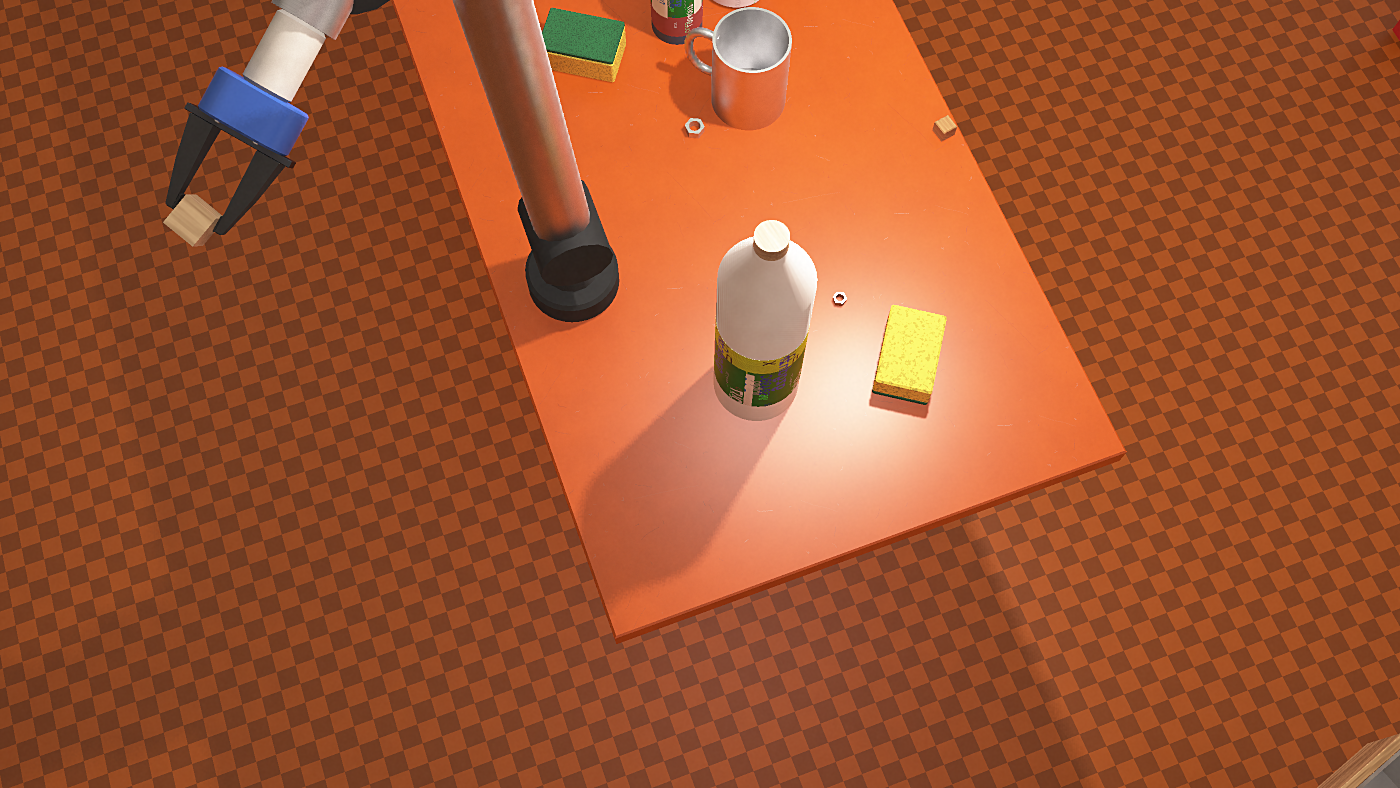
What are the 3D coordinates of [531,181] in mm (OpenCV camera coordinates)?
(-149, -188, 1211)

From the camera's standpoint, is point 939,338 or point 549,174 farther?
point 939,338

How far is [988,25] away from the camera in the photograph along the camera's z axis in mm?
2564

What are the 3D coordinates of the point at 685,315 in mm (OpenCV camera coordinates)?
(-15, -83, 1447)

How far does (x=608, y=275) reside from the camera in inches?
56.10

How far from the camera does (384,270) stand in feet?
7.76

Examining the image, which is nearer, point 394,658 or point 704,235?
point 704,235

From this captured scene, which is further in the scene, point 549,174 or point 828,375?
point 828,375

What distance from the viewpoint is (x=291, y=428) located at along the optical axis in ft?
7.39

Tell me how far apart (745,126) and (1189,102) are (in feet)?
4.30

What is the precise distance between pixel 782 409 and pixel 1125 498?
1.03 metres

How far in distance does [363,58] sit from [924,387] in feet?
5.09

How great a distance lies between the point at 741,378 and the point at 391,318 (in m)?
1.17

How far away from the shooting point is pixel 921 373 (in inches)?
54.58

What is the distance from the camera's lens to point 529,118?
3.663 feet

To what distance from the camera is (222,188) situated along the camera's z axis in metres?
2.42

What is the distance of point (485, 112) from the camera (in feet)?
5.05

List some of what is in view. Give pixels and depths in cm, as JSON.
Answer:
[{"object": "nut", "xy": [697, 124], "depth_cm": 153.1}, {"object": "bottle", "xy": [762, 322], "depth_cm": 118.6}]
